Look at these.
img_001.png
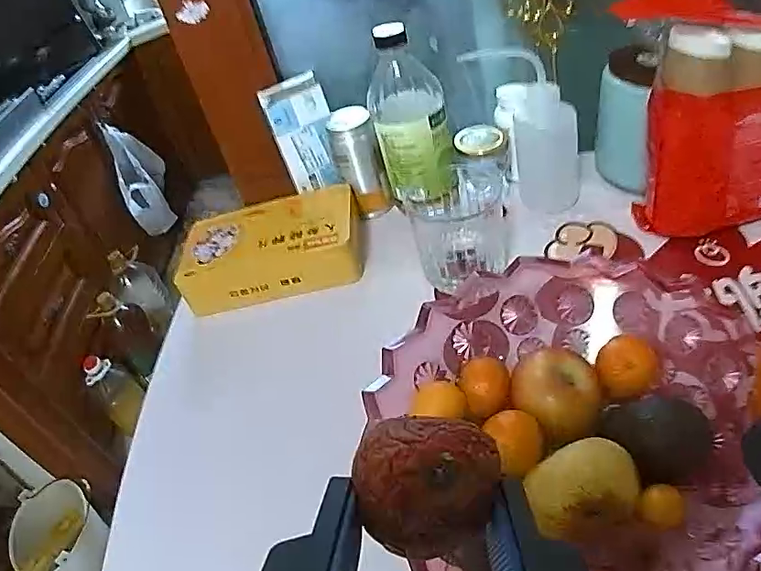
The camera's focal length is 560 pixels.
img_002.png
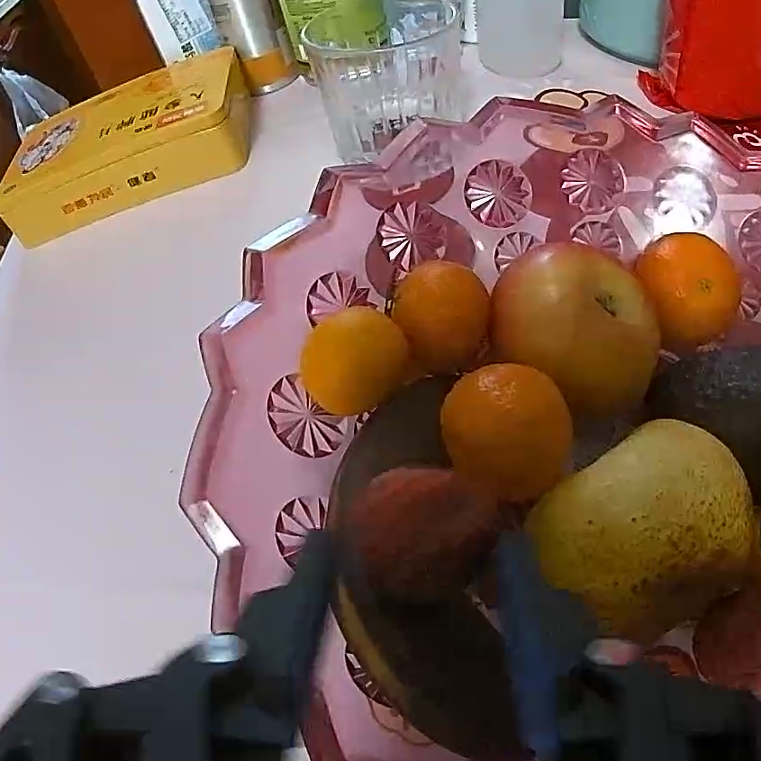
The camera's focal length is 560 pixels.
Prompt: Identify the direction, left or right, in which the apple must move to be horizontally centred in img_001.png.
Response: Left.

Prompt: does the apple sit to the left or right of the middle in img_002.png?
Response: Right.

